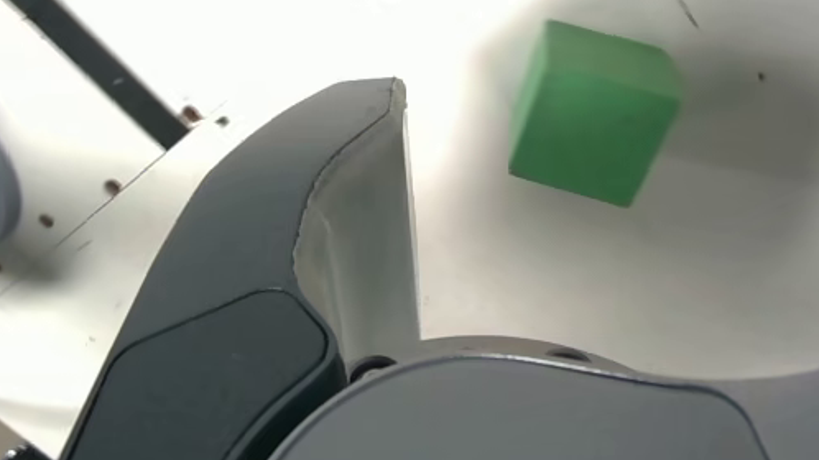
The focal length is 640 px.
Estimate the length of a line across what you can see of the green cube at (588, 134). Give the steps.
Real size ≈ 5.3 cm
Opposite edges: (571, 191), (617, 37)
Size in pixels = √((617 − 571)² + (191 − 37)²) = 161 px
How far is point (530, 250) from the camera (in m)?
0.263
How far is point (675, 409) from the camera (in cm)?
5.4
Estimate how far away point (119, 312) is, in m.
0.341
